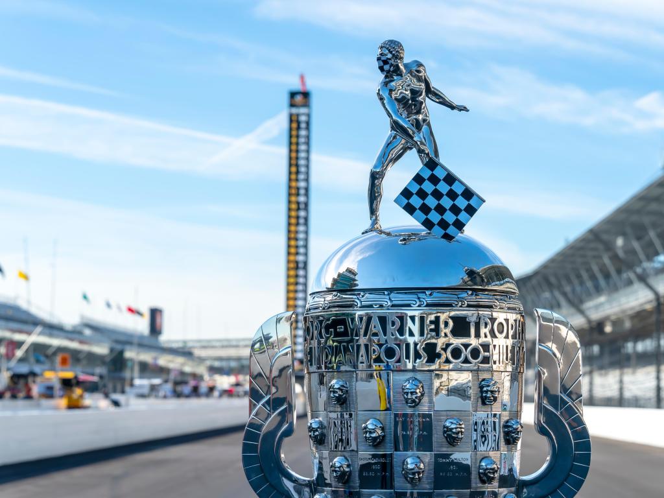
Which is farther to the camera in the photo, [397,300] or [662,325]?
[662,325]

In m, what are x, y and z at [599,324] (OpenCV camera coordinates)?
(14.53, 4.10, 51.31)

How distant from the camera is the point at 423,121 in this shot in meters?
5.74

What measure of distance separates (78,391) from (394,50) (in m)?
31.9

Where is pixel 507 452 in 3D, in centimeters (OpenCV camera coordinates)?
(92, 107, 497)

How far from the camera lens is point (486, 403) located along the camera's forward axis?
4848 mm

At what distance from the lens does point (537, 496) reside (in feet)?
17.0

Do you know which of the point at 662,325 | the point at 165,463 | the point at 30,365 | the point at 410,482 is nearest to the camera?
the point at 410,482

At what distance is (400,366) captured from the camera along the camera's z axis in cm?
482

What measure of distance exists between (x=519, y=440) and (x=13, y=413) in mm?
16751

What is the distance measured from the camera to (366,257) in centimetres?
509

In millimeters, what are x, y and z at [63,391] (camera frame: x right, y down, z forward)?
(-15870, 8442, 55781)

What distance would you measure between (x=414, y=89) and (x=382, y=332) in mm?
1609

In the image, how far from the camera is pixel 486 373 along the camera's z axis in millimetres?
4879

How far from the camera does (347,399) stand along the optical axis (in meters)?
4.91

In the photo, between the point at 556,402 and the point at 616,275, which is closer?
the point at 556,402

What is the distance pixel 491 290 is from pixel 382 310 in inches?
24.0

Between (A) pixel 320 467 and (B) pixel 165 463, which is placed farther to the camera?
(B) pixel 165 463

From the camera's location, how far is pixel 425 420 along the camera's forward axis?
15.7 ft

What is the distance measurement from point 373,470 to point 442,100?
2319 millimetres

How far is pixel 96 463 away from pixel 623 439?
17.8 metres

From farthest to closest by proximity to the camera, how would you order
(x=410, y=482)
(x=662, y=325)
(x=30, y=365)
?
1. (x=30, y=365)
2. (x=662, y=325)
3. (x=410, y=482)

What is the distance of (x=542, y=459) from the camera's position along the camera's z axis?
19062 millimetres
